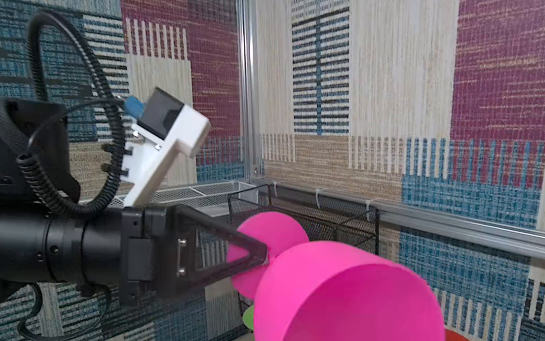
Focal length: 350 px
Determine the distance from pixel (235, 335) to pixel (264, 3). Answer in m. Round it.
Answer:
It comes to 0.81 m.
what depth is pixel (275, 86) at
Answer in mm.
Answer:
That's 875 mm.
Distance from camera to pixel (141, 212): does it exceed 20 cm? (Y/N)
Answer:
Y.
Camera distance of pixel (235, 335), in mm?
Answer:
Estimated at 981 mm.
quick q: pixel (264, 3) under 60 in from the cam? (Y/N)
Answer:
Y.
